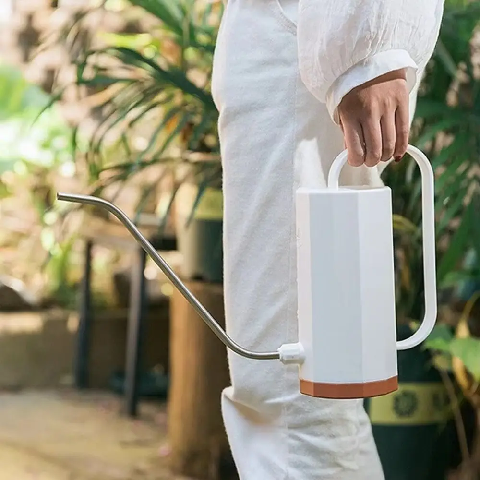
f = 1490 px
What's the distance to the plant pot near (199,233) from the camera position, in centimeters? Around 271.4 cm.
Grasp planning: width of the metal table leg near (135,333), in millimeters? Around 31 mm.
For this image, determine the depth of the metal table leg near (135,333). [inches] Around 126.7 in.
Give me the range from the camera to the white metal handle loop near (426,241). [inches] Around 62.7 in.
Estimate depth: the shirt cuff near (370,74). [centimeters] Around 151.6 cm.
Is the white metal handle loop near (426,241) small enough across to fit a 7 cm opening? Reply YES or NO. NO.
